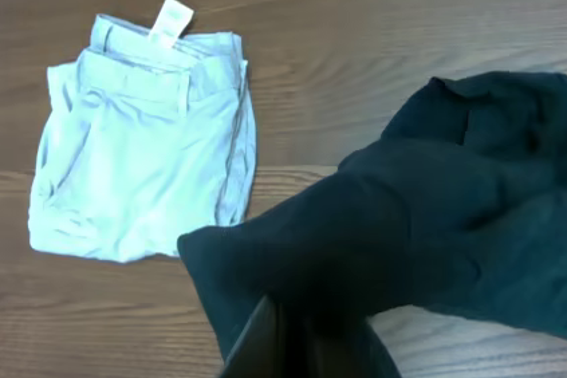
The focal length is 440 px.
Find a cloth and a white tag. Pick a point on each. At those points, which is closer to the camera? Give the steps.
Cloth: pixel (496, 225), depth ≈ 37.9 cm
White tag: pixel (172, 19), depth ≈ 53.7 cm
Compare the depths: 37.9 < 53.7
Answer: cloth
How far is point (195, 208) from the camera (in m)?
0.469
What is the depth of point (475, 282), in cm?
38.3
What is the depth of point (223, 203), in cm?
47.8
